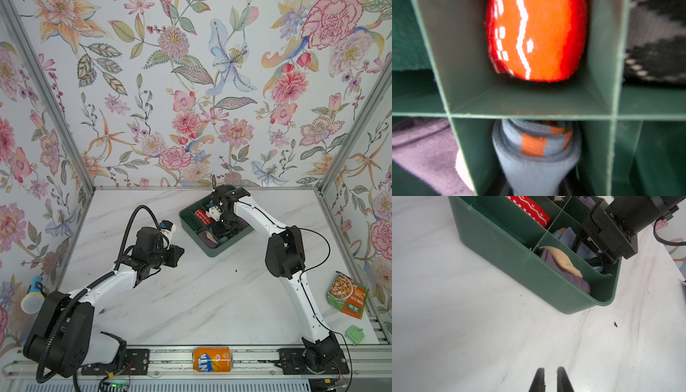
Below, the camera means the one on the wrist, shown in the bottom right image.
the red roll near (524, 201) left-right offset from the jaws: Left by 3.9cm
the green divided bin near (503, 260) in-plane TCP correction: Left by 6.2cm, then up by 4.2cm
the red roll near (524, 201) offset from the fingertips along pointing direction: 18.8cm
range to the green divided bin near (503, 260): 19.0cm
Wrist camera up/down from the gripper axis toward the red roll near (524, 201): Up
